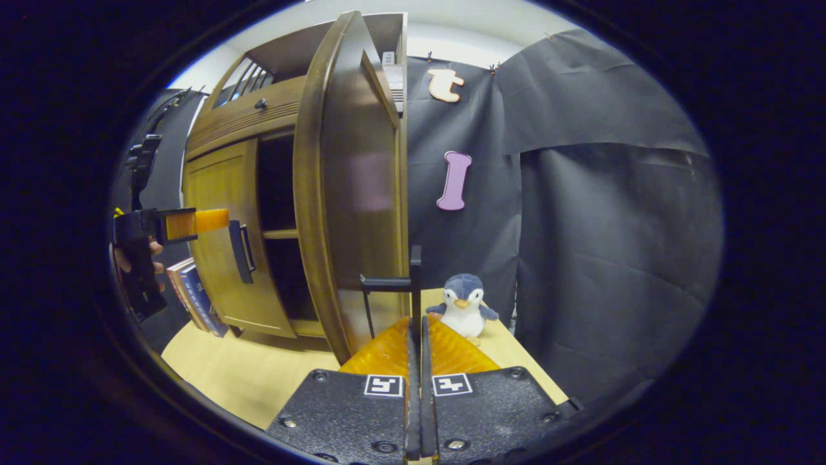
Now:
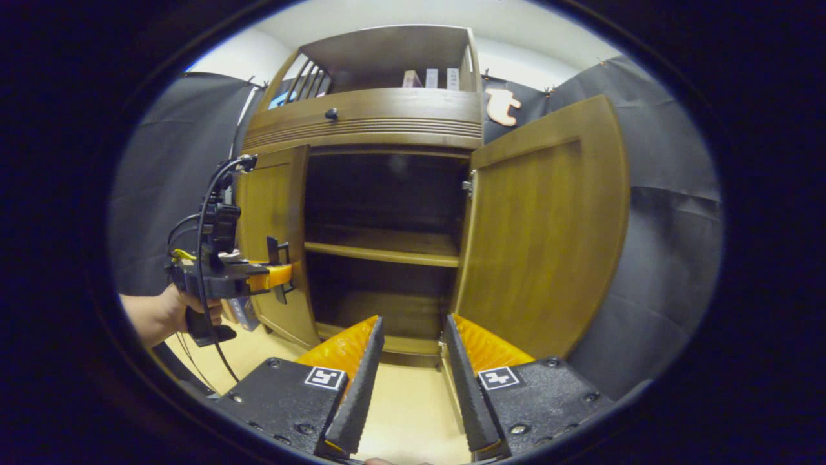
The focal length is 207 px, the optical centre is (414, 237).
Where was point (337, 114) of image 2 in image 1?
[265, 103]
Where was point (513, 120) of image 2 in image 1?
[457, 96]
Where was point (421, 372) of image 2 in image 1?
hidden
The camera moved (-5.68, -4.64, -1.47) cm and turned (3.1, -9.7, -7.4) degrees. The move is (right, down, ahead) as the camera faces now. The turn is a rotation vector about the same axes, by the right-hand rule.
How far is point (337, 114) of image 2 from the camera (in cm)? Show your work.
In image 1: (265, 103)
Lens distortion: too large to triangulate
Depth ≈ 31.6 cm
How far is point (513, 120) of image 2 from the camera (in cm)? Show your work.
In image 1: (457, 96)
Lens distortion: too large to triangulate
Depth ≈ 80.3 cm
